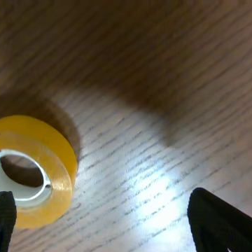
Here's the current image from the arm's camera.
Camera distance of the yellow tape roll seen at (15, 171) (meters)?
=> About 0.118 m.
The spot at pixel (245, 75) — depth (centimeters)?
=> About 10.8 cm.
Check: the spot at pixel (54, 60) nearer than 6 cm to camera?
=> Nope.
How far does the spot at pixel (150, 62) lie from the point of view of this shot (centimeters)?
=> About 10.3 cm.
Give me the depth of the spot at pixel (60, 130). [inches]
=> About 4.4 in.
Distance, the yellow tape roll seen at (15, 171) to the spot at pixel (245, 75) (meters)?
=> About 0.124 m.
